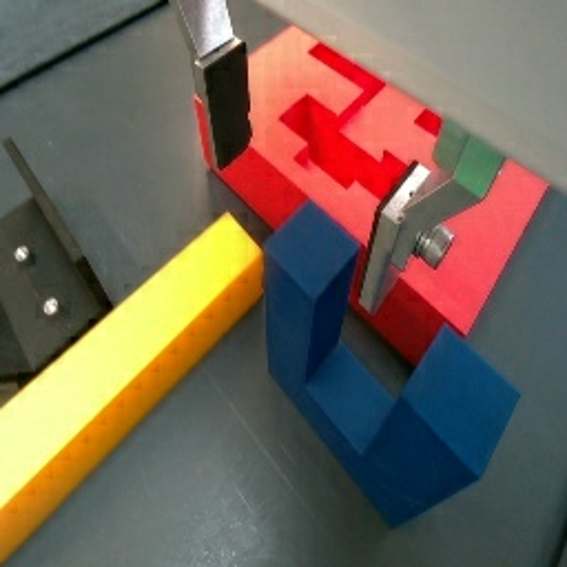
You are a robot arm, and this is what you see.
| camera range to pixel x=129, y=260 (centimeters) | 27.0 |
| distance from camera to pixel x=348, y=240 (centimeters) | 14.9 |
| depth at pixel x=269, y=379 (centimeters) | 22.8 |
